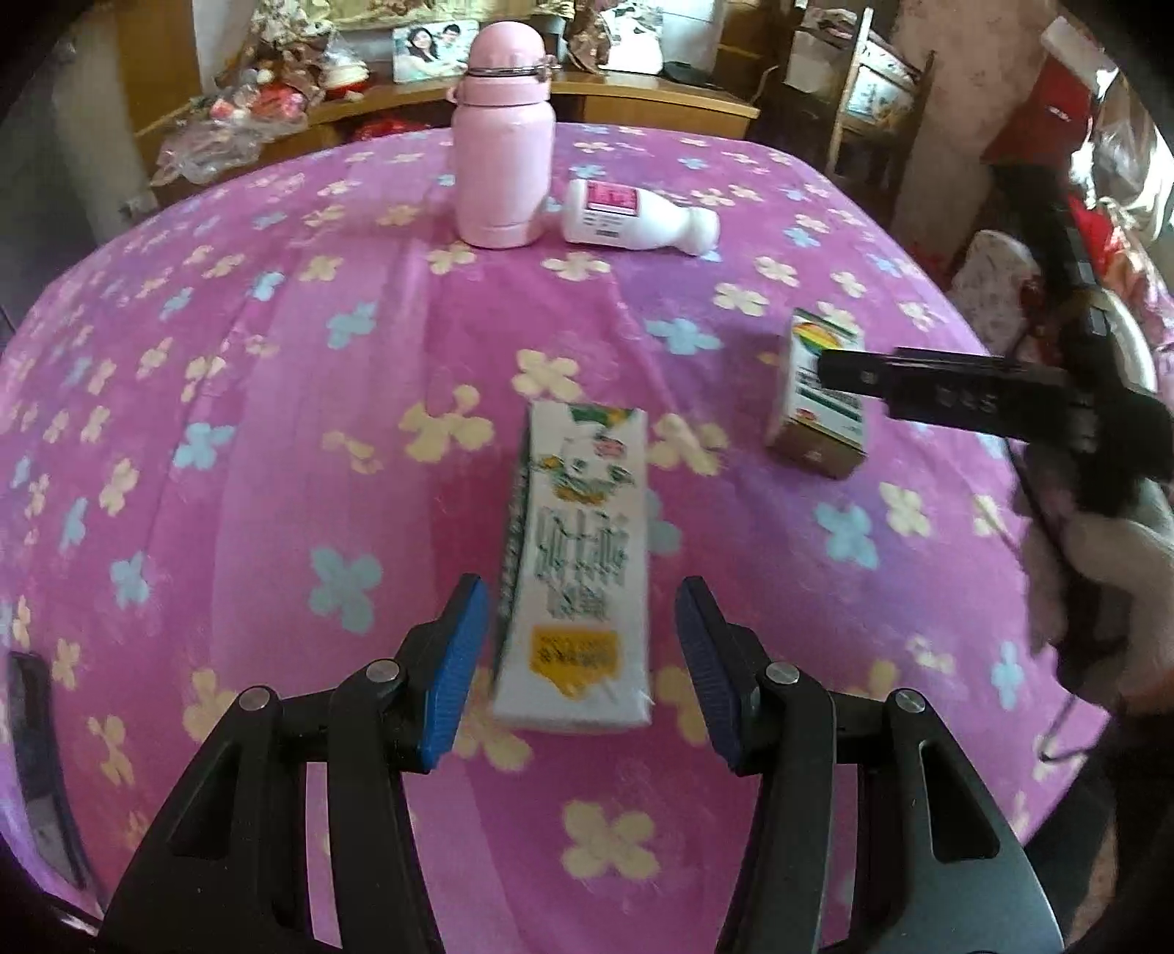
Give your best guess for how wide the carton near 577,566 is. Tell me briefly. About 4.7 cm across.
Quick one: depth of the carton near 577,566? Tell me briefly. Looks like 14.4 cm.
